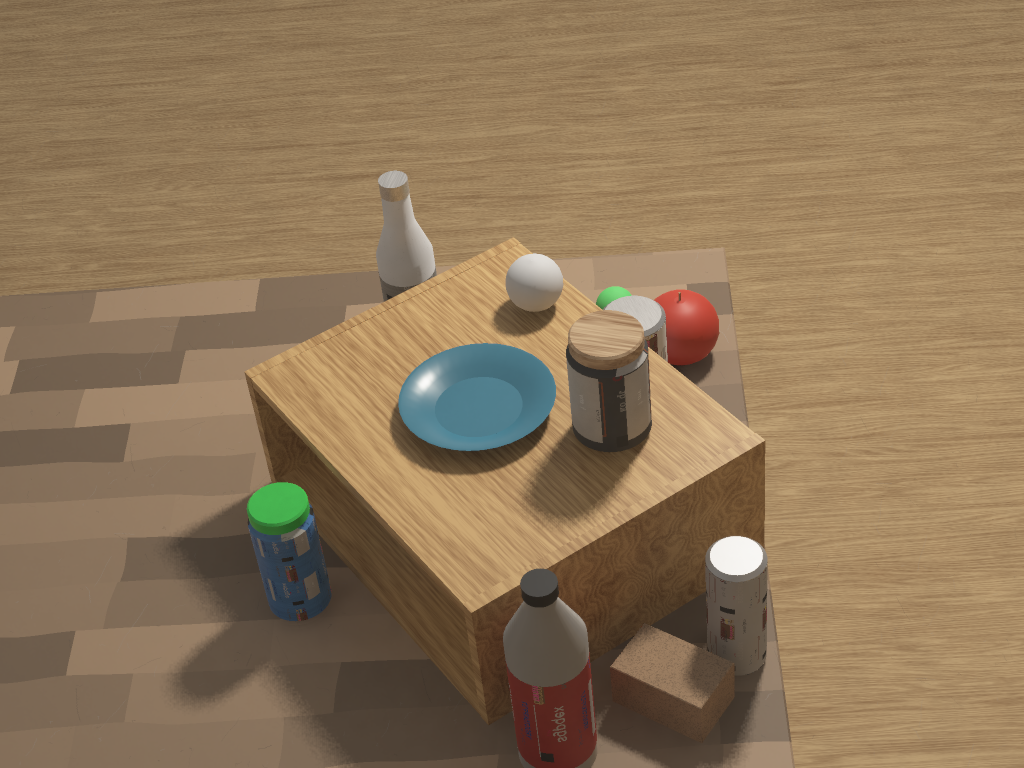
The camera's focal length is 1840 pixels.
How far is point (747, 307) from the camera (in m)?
3.107
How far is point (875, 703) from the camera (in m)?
2.477
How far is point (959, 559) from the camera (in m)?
2.653
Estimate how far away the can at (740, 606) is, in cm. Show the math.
Real size ≈ 5.2 cm
Endpoints: (706, 606), (766, 606)
Size in pixels = 766 − 706 = 60 px
Depth = focal length × real size / size in pixels = 1840 × 5.2 / 60 = 159.5 cm
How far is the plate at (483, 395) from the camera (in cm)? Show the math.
Real size ≈ 14.6 cm
Endpoints: (398, 404), (555, 389)
Size in pixels = √((555 − 398)² + (404 − 389)²) = 158 px
Depth = focal length × real size / size in pixels = 1840 × 14.6 / 158 = 170.0 cm
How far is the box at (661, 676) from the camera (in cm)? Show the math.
Real size ≈ 10.3 cm
Endpoints: (618, 656), (726, 707)
Size in pixels = √((726 − 618)² + (707 − 656)²) = 119 px
Depth = focal length × real size / size in pixels = 1840 × 10.3 / 119 = 159.3 cm
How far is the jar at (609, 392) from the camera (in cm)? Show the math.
Real size ≈ 12.7 cm
Endpoints: (605, 310), (612, 451)
Size in pixels = √((612 − 605)² + (451 − 310)²) = 141 px
Depth = focal length × real size / size in pixels = 1840 × 12.7 / 141 = 165.7 cm
